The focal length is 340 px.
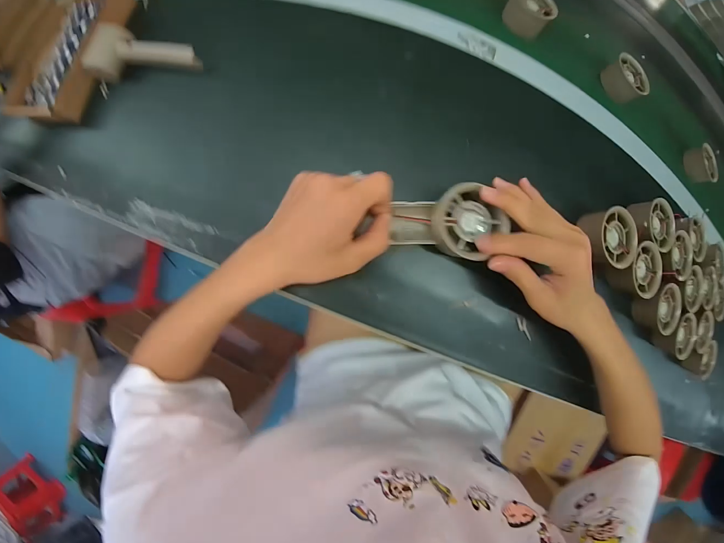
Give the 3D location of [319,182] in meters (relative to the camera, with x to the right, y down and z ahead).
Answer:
(-0.027, -0.060, 0.218)

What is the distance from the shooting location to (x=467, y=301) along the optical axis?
0.982ft

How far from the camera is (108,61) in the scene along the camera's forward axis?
236mm

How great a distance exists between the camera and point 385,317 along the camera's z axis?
299 millimetres

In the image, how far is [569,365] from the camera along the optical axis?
31.1 cm

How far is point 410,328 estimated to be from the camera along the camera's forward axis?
301 millimetres

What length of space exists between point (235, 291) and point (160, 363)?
11.6 centimetres

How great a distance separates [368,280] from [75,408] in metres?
0.62

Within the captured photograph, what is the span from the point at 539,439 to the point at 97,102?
1018 mm

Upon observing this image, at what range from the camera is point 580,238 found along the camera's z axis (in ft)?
0.67

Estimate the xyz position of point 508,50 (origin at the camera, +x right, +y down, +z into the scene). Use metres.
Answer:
(0.179, -0.247, 0.296)

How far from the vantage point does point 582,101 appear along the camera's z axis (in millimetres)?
311

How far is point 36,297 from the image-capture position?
433mm

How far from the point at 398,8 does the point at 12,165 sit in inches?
22.16

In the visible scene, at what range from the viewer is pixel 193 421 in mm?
236

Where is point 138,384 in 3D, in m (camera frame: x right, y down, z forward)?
(-0.207, 0.109, 0.255)
